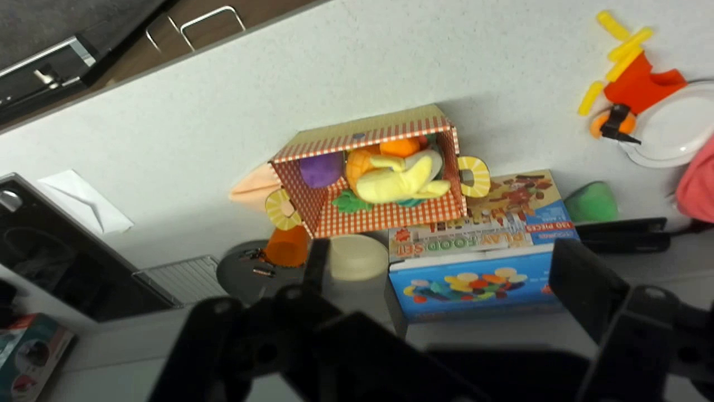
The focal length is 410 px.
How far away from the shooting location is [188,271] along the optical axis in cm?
96.8

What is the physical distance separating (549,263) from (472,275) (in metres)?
0.112

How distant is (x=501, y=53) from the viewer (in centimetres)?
56.4

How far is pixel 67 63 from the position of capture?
2.867 ft

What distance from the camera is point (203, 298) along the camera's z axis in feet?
3.453

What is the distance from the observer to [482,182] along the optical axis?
586mm

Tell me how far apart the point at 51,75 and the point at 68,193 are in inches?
9.91

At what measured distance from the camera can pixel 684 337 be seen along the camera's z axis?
0.111 meters

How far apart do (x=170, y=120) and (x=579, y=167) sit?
68.9 centimetres

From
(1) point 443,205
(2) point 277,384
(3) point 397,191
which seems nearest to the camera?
(3) point 397,191

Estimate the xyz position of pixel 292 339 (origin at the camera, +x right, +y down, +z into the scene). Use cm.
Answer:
(-1.8, 3.8, 11.2)

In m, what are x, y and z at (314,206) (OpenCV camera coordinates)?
(-0.076, 0.009, 0.710)

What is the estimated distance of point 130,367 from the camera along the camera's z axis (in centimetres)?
109.7

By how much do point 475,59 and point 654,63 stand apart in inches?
9.56

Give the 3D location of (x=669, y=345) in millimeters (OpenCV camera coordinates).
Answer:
(67, 31, 88)

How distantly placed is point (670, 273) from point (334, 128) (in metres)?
0.665

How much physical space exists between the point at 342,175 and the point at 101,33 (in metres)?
0.688

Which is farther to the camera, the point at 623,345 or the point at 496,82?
the point at 496,82

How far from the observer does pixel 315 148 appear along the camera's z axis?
587mm

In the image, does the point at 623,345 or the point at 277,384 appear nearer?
the point at 623,345

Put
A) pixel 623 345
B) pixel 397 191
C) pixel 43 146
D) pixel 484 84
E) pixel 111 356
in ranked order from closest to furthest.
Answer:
pixel 623 345 < pixel 397 191 < pixel 484 84 < pixel 43 146 < pixel 111 356

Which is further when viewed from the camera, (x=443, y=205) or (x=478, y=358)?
(x=443, y=205)

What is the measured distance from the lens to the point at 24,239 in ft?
2.969
